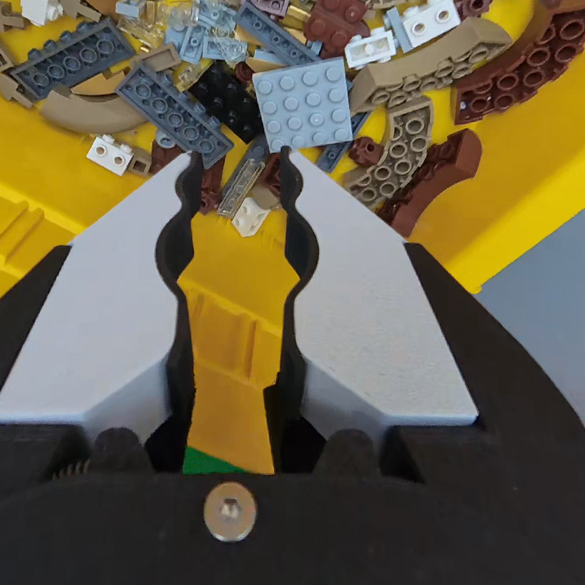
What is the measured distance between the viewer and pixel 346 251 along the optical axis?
94mm

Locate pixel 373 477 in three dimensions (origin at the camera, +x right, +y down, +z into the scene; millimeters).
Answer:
(9, 20, 60)

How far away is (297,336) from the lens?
78 mm

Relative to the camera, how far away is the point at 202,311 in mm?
173

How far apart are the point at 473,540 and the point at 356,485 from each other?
0.012m

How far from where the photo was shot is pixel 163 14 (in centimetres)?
14.1

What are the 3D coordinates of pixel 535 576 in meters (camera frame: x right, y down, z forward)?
(0.023, 0.027, 0.055)

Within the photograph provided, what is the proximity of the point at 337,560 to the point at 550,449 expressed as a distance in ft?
0.110

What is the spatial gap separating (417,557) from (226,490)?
21mm

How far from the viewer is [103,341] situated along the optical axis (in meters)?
0.075

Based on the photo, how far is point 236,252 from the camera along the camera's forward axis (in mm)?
198

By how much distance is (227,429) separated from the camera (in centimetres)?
15.7

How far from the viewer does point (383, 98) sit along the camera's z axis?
158mm

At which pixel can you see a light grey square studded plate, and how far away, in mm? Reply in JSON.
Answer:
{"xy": [303, 103], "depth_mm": 155}
